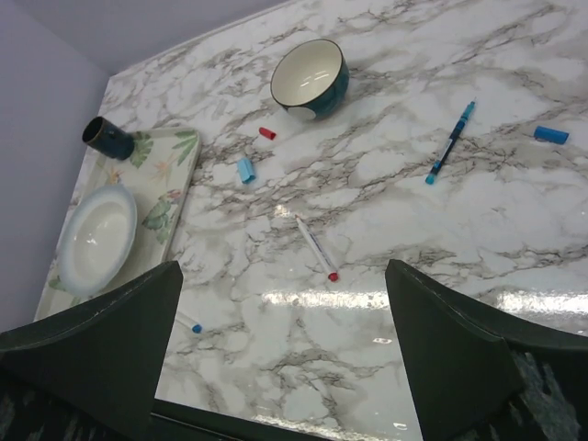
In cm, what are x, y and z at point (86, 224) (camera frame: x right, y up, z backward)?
(-40.4, -0.4, -69.0)

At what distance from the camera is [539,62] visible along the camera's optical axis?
0.422 m

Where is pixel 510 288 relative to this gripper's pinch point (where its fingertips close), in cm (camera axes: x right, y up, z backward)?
(22.3, -4.8, -21.3)

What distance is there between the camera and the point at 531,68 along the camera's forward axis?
1.390 feet

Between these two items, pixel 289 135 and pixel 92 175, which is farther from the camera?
pixel 92 175

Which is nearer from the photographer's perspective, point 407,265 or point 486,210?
point 407,265

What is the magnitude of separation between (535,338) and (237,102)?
2.144 ft

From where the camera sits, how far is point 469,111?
43.8 centimetres

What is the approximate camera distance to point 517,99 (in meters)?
0.420

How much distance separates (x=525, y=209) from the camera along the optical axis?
0.379m

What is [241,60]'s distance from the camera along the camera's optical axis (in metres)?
0.692

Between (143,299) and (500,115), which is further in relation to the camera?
(500,115)

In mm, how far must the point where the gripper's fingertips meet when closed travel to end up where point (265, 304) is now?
355

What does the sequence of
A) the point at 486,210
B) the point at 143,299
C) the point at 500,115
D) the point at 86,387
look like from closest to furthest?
the point at 86,387 < the point at 143,299 < the point at 486,210 < the point at 500,115

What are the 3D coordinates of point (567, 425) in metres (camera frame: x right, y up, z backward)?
(0.041, -0.031, -0.054)

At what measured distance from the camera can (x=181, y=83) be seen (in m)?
0.765

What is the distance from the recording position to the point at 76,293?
62.3 centimetres

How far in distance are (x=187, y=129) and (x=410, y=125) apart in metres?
0.413

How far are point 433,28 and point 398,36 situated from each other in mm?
50

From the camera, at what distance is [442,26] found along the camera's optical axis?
0.503 m

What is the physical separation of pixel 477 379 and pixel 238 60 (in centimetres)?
72.9

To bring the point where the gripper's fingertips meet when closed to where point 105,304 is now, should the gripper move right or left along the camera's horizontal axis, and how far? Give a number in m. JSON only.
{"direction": "left", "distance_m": 0.046}

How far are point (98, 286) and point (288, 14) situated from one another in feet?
1.950

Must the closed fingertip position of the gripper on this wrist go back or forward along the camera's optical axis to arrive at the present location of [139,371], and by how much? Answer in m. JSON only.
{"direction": "back", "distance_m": 0.040}

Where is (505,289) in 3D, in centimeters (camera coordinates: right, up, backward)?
(21.3, -6.8, -36.3)

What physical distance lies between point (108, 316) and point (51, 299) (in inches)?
30.76

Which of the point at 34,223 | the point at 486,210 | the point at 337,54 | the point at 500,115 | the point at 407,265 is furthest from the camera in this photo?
the point at 34,223
